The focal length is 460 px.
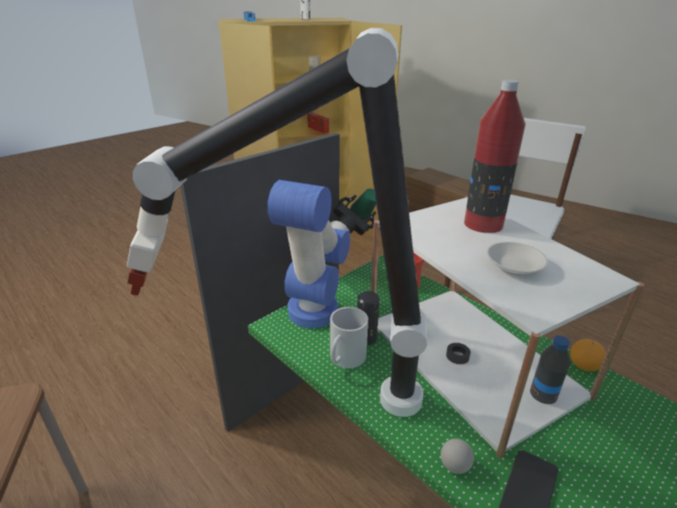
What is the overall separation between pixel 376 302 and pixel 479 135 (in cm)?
43.2

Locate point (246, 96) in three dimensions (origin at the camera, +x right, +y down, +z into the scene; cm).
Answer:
(-47.8, -82.2, 237.5)

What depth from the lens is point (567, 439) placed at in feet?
2.969

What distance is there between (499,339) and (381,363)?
1.019 feet

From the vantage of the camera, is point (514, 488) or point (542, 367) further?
point (542, 367)

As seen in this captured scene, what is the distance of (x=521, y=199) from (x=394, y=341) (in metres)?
1.728

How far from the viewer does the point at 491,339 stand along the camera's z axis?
114.0 centimetres

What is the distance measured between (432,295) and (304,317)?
389 mm

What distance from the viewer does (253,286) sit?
1.465 m

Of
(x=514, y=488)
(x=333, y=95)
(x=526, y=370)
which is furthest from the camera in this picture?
(x=514, y=488)

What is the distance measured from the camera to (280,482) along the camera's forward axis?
58.61 inches

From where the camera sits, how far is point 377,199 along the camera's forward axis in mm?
735

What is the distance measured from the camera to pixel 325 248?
1272 millimetres

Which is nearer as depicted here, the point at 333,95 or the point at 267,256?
the point at 333,95

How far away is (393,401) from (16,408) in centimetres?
96.9

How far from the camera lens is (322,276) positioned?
113.6 cm

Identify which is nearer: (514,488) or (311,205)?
(514,488)

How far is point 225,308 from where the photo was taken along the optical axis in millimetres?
1418

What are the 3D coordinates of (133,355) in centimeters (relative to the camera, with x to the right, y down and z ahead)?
(-89.4, 44.0, 198.6)

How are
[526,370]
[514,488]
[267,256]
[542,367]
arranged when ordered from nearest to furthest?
[526,370]
[514,488]
[542,367]
[267,256]

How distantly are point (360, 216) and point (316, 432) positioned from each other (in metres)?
0.797

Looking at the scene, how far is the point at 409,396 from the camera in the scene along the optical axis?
94.6cm

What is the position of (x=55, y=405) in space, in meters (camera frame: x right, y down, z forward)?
(-1.085, 0.582, 1.748)
